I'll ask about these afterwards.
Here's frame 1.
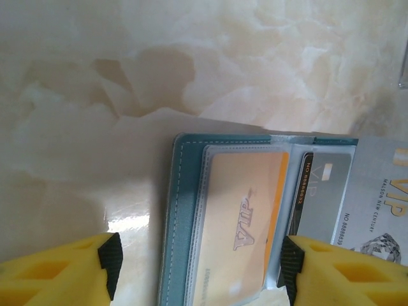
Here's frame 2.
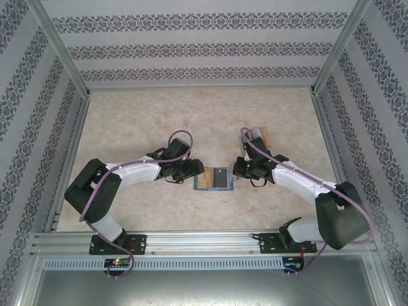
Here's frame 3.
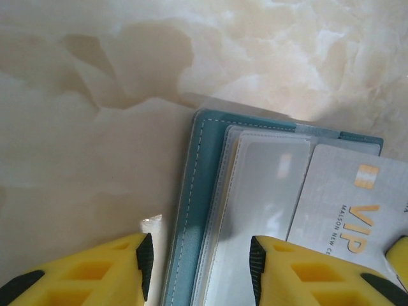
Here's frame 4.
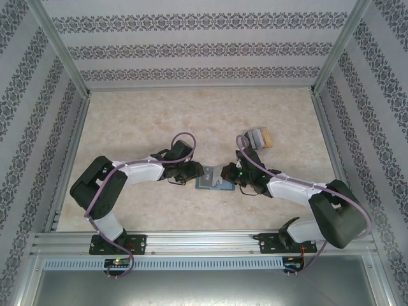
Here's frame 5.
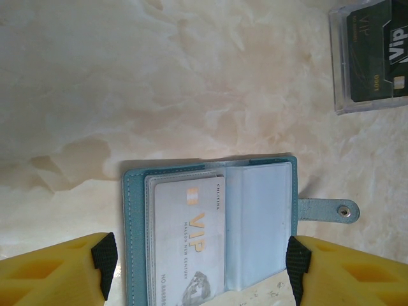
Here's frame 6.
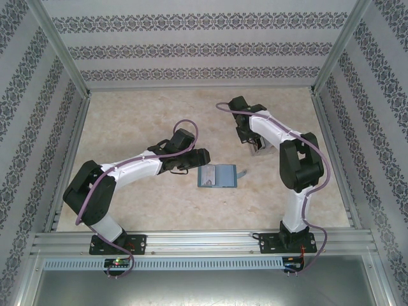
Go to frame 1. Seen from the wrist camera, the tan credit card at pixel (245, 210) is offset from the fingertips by 0.9 inches right.
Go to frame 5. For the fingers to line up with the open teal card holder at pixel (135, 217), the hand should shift 1.6 inches left.
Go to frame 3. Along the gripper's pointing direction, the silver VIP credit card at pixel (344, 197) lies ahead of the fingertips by 1.3 inches.
